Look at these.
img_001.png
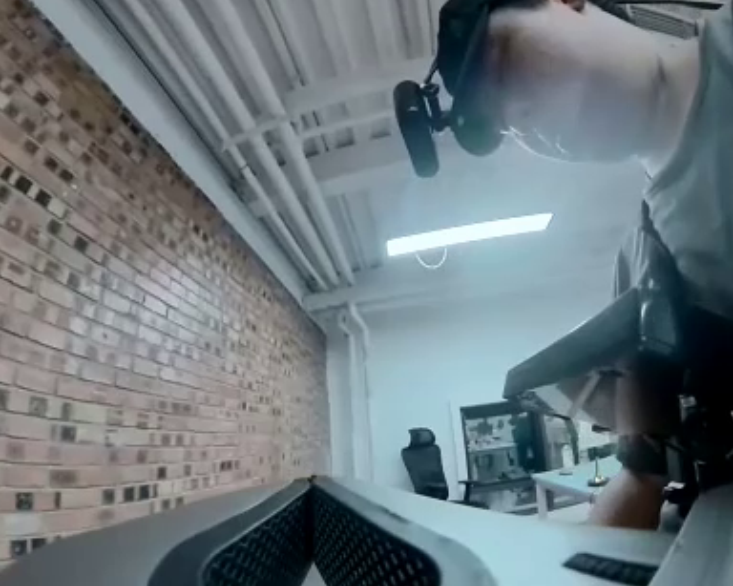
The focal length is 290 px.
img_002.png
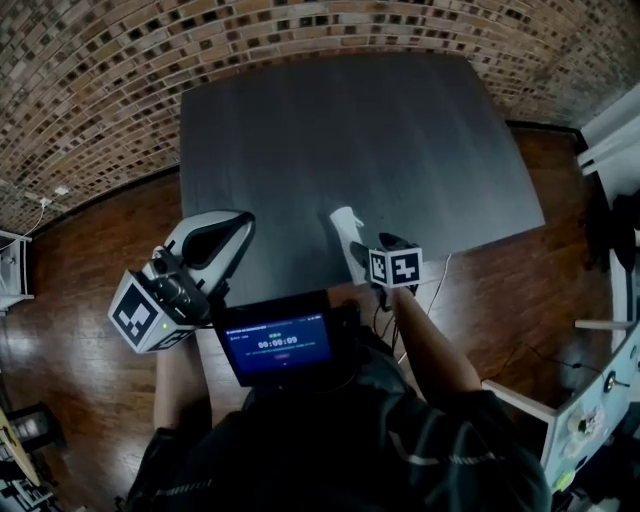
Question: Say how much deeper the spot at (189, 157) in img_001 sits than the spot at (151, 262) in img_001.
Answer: 0.33 metres

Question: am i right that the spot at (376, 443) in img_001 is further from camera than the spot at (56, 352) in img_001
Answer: yes

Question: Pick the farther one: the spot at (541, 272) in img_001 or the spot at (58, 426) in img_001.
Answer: the spot at (541, 272) in img_001

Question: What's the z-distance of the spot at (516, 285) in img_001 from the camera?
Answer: 2.97 metres

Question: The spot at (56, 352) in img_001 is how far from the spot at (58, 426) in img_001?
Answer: 0.20 metres

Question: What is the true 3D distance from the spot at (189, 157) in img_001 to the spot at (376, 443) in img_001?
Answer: 2.85 metres

